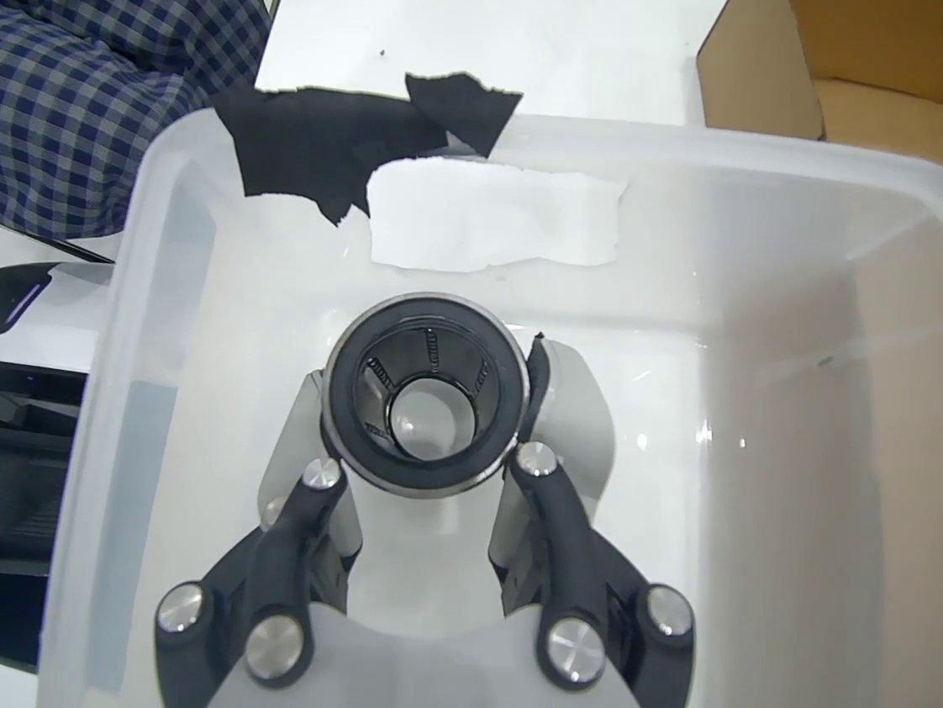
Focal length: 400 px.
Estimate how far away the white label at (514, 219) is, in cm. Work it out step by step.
Actual size ≈ 7.1 cm
Endpoints: (370, 211), (619, 225)
Size in the image = √((619 - 370)² + (225 - 211)²) = 249 px
Distance from the camera = focal length × actual size / size in the image = 400 × 7.1 / 249 = 11.4 cm
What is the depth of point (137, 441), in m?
0.09
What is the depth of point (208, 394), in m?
0.17
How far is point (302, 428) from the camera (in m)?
0.10
